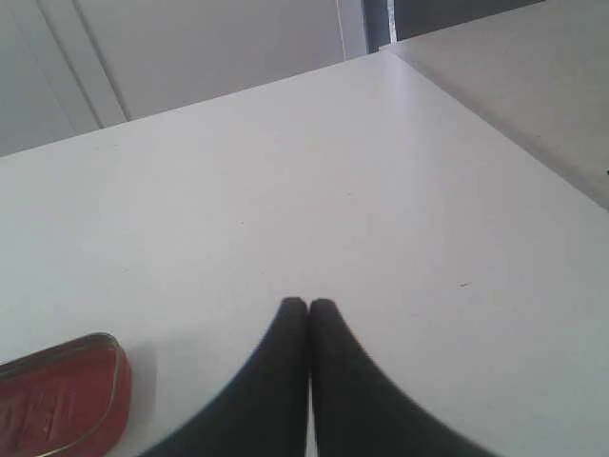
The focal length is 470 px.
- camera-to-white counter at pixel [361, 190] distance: 17.6 in.
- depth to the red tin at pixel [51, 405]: 11.5 in.
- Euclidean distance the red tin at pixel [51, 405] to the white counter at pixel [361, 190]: 11.6 in.
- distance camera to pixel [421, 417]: 2.7 in.
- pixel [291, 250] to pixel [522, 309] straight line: 7.0 in.
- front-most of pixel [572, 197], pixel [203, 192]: Pixel [572, 197].
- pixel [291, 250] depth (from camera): 15.5 in.
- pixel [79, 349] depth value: 12.0 in.
